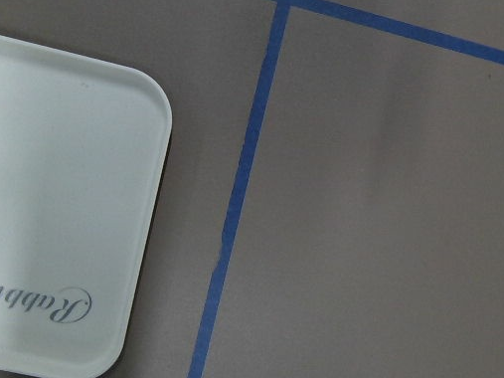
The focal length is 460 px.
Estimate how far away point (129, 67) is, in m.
0.325
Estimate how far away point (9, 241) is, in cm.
32.3
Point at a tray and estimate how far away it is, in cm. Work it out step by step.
Location: (50, 194)
Endpoints: (10, 371), (70, 53)
Span in the image = √((70 − 10)² + (371 − 53)²) = 324 px
Real span ≈ 23.0 cm
Depth = focal length × real span / span in the image = 460 × 23.0 / 324 = 32.7 cm
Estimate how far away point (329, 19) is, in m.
0.336
